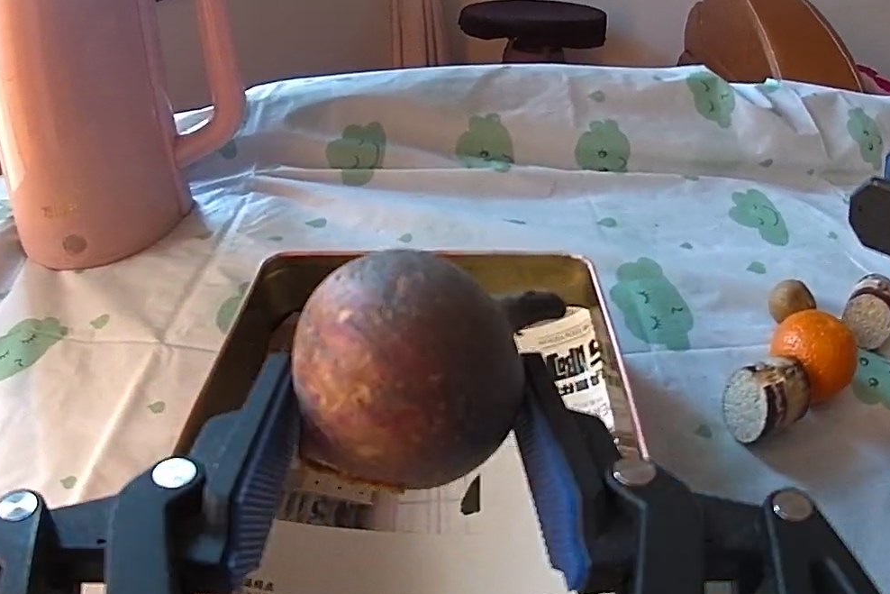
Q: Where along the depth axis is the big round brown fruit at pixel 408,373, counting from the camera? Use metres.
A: 0.090 metres
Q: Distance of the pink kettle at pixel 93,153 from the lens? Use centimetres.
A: 31.0 centimetres
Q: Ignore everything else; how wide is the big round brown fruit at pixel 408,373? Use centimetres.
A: 4.3 centimetres
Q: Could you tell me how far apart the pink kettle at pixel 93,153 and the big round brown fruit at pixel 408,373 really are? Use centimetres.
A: 30.6 centimetres
